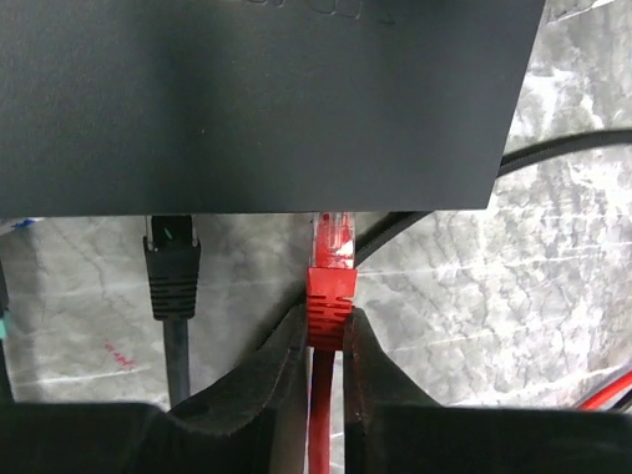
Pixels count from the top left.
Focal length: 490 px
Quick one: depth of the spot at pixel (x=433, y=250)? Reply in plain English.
Depth: 174 millimeters.
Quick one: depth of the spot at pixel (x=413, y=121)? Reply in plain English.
Depth: 120 millimeters.
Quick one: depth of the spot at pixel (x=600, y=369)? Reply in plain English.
Depth: 253 millimeters.
